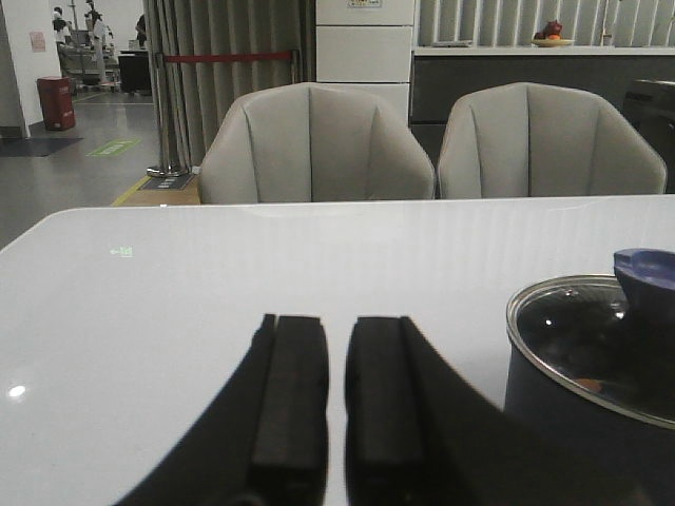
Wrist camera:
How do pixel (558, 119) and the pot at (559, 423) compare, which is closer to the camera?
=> The pot at (559, 423) is closer to the camera.
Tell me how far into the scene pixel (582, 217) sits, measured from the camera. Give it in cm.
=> Somewhere near 81 cm.
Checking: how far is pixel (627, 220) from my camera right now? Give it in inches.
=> Around 31 in.
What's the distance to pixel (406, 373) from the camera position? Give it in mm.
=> About 95 mm.
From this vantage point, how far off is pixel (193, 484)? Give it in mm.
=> I'd estimate 62 mm.
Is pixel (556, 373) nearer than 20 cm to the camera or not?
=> no
